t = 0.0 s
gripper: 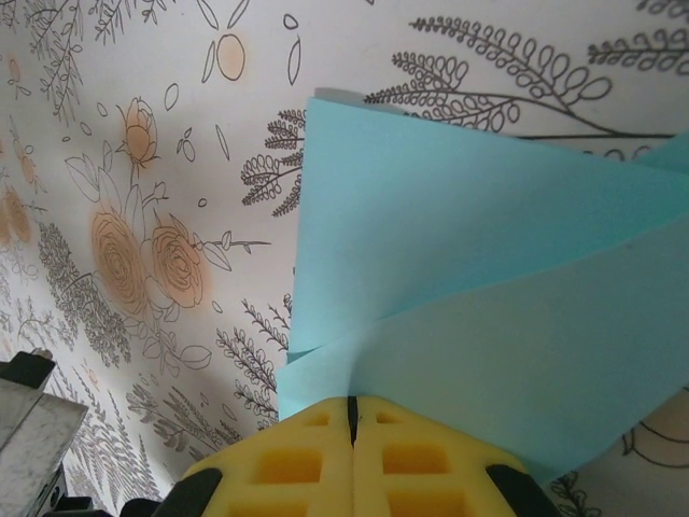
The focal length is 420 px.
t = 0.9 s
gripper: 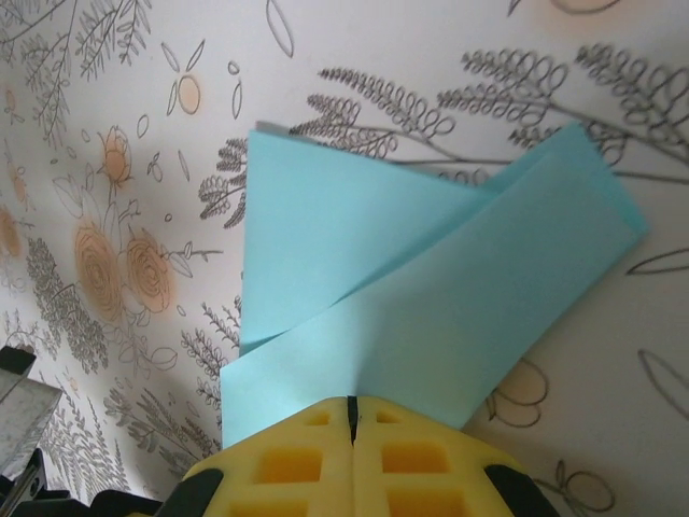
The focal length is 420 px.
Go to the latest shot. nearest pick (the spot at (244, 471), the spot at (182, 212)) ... the spot at (244, 471)
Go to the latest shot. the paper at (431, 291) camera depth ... 7.5 cm
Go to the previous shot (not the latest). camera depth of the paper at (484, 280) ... 6.7 cm
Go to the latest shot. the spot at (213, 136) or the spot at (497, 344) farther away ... the spot at (213, 136)
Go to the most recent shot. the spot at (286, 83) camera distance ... 8.6 cm
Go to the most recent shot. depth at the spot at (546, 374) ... 6.8 cm
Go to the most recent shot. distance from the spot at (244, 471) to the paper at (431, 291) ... 4.2 cm
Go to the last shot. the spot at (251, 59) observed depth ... 9.1 cm
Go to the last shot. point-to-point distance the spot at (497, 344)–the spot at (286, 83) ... 6.5 cm
